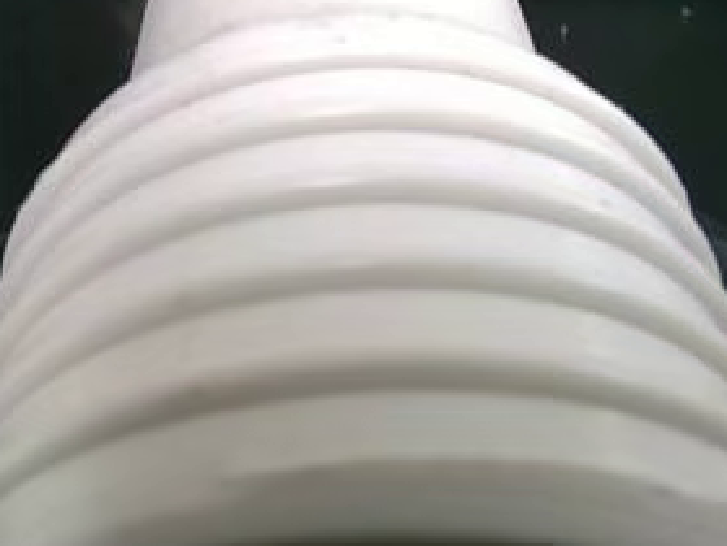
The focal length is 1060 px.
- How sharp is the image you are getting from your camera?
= The image is soft and somewhat blurry, especially toward the bottom.
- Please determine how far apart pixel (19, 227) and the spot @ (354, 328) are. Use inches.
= 1.0
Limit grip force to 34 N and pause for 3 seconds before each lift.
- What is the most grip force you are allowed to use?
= I may use at most 34 N of grip force.
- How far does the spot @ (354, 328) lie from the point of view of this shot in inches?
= 2.1
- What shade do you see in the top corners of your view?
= Very dark, almost black
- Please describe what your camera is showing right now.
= A close-up of a rounded white object with raised, curved ridges and a narrower section at the top fills most of the view, against a dark background.
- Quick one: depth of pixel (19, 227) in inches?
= 2.6
